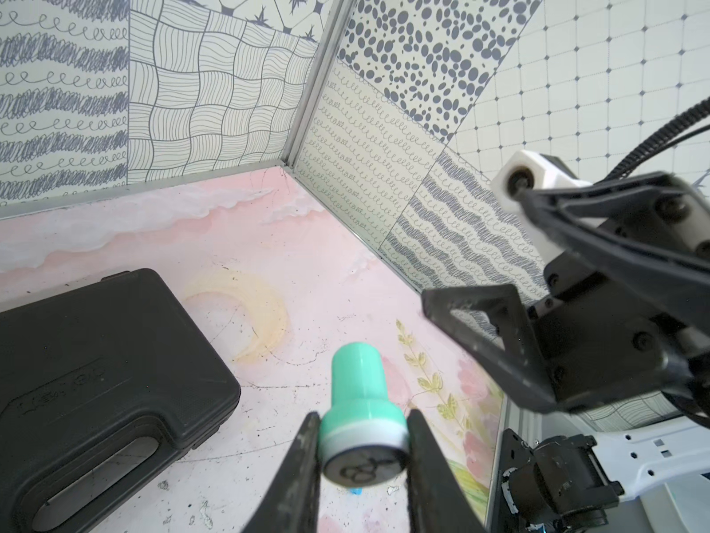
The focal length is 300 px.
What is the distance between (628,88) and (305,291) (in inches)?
23.75

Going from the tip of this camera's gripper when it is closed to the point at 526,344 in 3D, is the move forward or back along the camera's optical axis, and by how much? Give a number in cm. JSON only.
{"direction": "forward", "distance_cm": 6.8}

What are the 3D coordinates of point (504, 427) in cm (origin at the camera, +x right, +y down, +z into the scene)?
(27.5, 27.4, 54.5)

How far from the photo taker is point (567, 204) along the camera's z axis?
107mm

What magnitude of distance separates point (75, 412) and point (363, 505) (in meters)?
0.303

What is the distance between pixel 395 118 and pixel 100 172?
54.7cm

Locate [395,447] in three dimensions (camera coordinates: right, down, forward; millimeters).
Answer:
(10, 42, 75)

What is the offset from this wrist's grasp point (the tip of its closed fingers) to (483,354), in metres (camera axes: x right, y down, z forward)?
(0.061, -0.008, 0.050)

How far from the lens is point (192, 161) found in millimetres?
600

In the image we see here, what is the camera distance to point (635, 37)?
42.4 centimetres

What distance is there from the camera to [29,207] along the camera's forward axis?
16.50 inches

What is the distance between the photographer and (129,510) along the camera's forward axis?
27.7 cm

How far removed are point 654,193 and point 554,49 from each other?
517 millimetres

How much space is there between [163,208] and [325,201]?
41.7cm

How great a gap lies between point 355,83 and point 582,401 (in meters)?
0.710

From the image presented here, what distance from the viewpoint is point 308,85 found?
0.711m

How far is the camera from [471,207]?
639 millimetres

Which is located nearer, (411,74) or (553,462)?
(553,462)

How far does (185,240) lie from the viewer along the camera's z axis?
1.595 ft

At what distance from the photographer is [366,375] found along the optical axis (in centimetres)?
9.4

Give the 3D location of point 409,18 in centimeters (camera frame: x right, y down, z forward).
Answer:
(10.8, -45.8, 57.4)

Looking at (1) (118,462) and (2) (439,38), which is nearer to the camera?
(1) (118,462)

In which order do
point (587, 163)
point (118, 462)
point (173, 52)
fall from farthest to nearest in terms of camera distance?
point (587, 163)
point (173, 52)
point (118, 462)

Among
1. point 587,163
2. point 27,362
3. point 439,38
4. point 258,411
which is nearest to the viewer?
point 27,362

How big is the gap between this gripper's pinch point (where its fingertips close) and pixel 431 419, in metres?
0.444

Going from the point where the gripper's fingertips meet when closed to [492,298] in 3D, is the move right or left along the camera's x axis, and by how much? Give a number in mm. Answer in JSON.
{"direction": "right", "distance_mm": 78}

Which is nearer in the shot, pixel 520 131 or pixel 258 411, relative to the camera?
pixel 258 411
